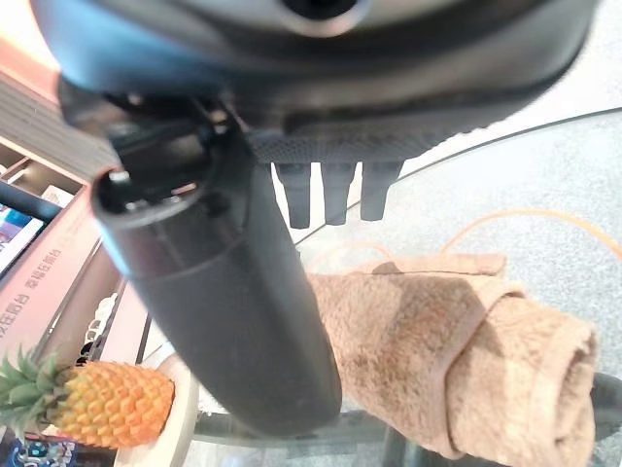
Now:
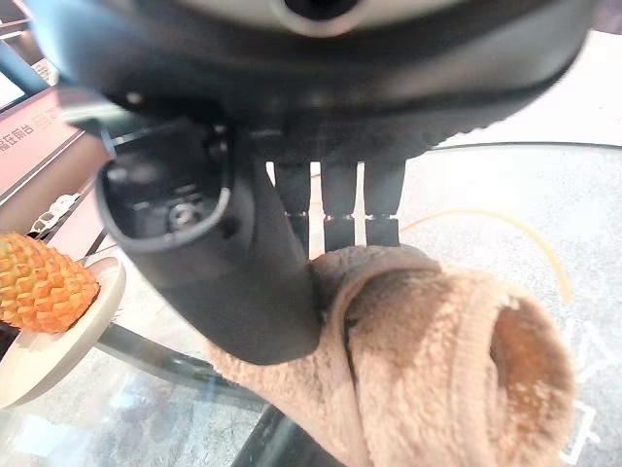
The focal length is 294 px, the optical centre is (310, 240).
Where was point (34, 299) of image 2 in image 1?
[124, 417]
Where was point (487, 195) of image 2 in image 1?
[510, 190]
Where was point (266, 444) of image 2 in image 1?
out of view
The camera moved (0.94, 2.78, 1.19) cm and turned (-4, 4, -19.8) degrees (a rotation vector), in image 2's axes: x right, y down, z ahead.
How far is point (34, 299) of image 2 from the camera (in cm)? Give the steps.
In image 1: (124, 417)
Lens distortion: small
Corrected for the turn = (124, 417) rotated by (4, -4, 19.8) degrees = (53, 322)
Parallax in y = 322 − 299 = 23 px
Pixels from centre = 322 − 240 = 82 px
Depth = (focal length × move down − pixels from centre × move ahead) ÷ parallax = (294 × 2.78 − 82 × 1.19) ÷ 23 = (817.32 − 97.58) ÷ 23 = 719.74 ÷ 23 = 31.3 cm
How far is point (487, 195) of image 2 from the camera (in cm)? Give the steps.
In image 1: (510, 190)
Lens distortion: small
Corrected for the turn = (510, 190) rotated by (4, -4, 19.8) degrees = (491, 237)
Parallax in y = 237 − 195 = 42 px
Pixels from centre = 237 − 240 = -3 px
Depth = (focal length × move down − pixels from centre × move ahead) ÷ parallax = (294 × 2.78 − (-3) × 1.19) ÷ 42 = (817.32 − (-3.57)) ÷ 42 = 820.89 ÷ 42 = 19.5 cm
